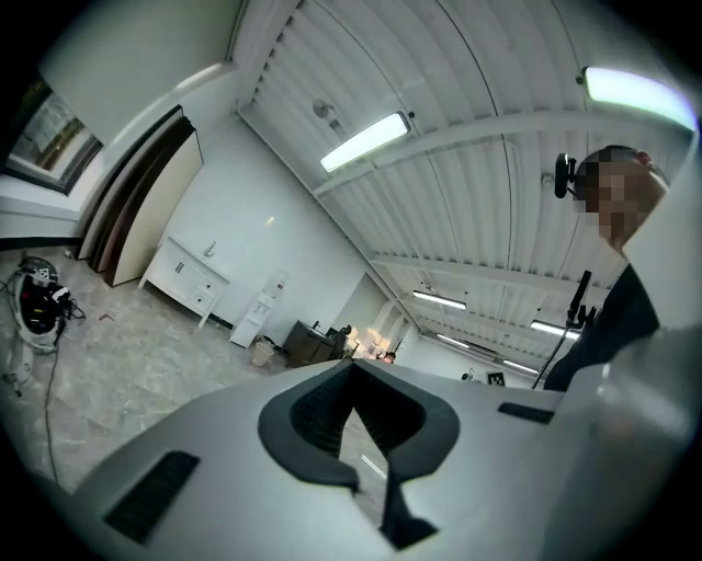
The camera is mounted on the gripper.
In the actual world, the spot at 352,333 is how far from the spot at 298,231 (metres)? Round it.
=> ~2.92 m
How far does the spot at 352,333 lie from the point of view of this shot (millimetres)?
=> ~4337 mm
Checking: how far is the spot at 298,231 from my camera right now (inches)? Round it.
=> ~117 in
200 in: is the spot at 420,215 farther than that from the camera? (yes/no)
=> No
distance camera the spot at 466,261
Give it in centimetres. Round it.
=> ~236 cm
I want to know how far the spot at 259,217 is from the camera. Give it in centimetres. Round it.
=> ~247 cm
